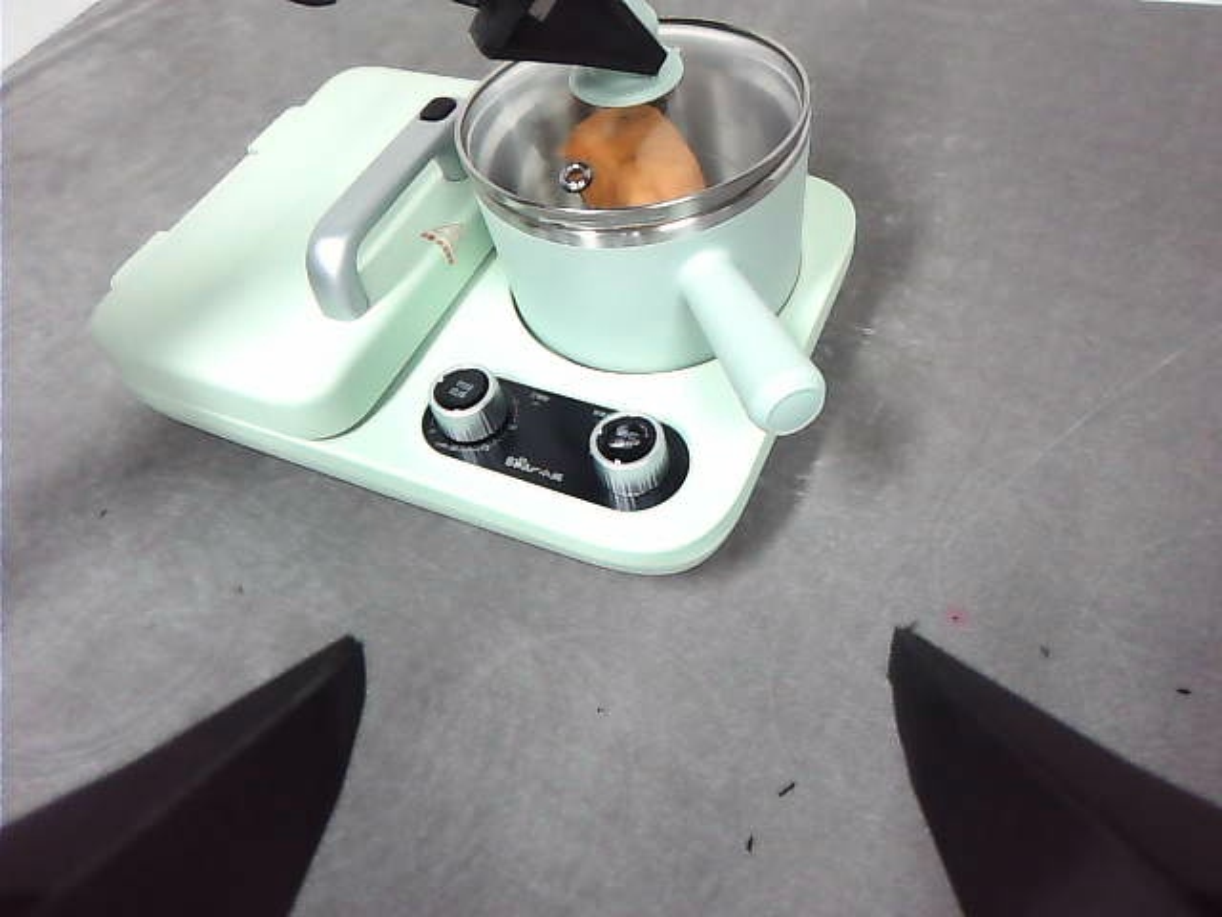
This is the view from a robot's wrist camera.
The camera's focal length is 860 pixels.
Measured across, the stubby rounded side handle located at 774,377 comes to 1.1 inches.
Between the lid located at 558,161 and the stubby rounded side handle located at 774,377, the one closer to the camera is the stubby rounded side handle.
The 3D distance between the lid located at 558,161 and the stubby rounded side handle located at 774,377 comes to 6.7 inches.
